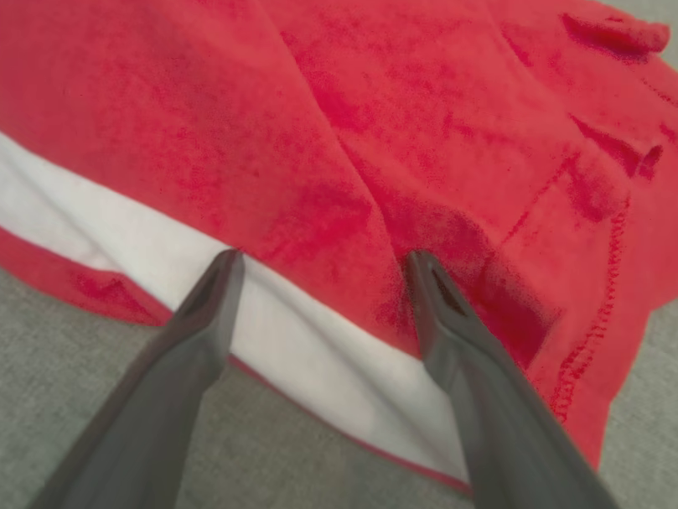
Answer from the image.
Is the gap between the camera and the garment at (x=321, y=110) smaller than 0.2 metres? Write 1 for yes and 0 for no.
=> 1
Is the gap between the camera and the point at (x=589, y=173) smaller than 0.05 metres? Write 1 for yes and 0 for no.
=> 0
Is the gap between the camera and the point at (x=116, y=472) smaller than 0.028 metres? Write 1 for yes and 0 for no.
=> 0
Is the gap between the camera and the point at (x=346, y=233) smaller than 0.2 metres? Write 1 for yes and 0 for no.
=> 1
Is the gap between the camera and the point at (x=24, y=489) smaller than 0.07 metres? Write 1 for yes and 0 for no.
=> 0
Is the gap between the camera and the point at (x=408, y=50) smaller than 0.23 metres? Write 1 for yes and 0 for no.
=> 1
